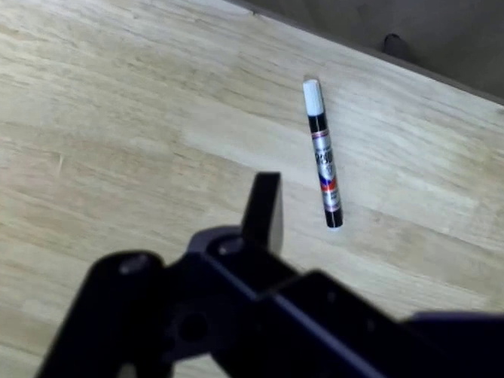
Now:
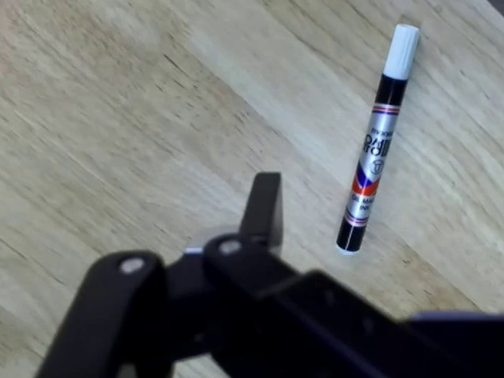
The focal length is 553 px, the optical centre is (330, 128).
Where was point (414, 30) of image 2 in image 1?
[314, 82]
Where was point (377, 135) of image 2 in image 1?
[320, 152]
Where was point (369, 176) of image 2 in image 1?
[327, 178]
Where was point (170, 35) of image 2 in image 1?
[173, 140]
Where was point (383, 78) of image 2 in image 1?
[309, 117]
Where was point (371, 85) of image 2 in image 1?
[304, 122]
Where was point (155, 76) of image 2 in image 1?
[174, 168]
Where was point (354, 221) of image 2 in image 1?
[331, 208]
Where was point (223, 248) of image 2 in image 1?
on the gripper
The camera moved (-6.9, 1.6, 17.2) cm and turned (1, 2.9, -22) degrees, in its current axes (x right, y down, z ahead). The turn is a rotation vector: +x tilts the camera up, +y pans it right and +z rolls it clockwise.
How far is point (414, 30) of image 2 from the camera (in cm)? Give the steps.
Match in image 1: (314, 82)
Lens distortion: small
Without the rotation = (314, 82) rotated by (-1, -2.9, 22) degrees = (303, 83)
Parallax in x = 303 - 414 = -111 px
Pixels from centre = 303 - 330 = -27 px
Depth = (focal length * move right - pixels from centre * move ahead) / parallax = (553 * (-6.9) - (-27) * 17.2) / (-111) = (-3815.7 - (-464.4)) / (-111) = -3351.3 / (-111) = 30.2 cm
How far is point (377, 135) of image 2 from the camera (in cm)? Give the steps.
Match in image 1: (320, 152)
Lens distortion: small
Without the rotation = (320, 152) rotated by (-1, -2.9, 22) degrees = (282, 151)
Parallax in x = 282 - 377 = -95 px
Pixels from centre = 282 - 330 = -48 px
Depth = (focal length * move right - pixels from centre * move ahead) / parallax = (553 * (-6.9) - (-48) * 17.2) / (-95) = (-3815.7 - (-825.6)) / (-95) = -2990.1 / (-95) = 31.5 cm
